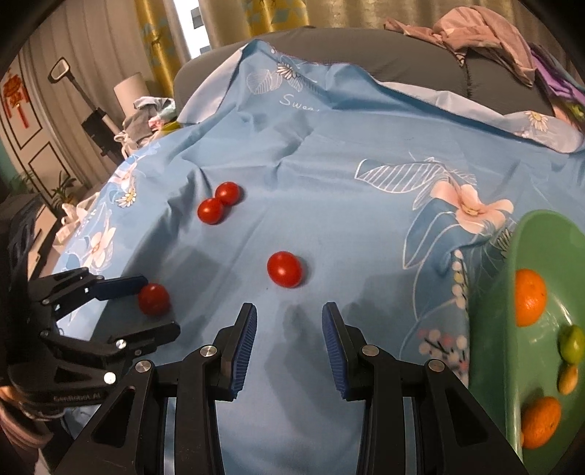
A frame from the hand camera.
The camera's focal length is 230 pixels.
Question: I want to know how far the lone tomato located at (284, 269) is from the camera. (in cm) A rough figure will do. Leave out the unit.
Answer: 16

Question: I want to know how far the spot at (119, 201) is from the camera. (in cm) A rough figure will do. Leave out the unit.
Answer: 30

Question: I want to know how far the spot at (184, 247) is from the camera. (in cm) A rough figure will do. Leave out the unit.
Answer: 22

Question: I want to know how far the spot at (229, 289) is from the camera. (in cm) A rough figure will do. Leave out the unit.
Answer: 18

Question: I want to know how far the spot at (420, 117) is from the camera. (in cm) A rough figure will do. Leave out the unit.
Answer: 33

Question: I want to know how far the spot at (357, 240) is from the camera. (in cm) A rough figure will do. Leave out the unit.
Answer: 19

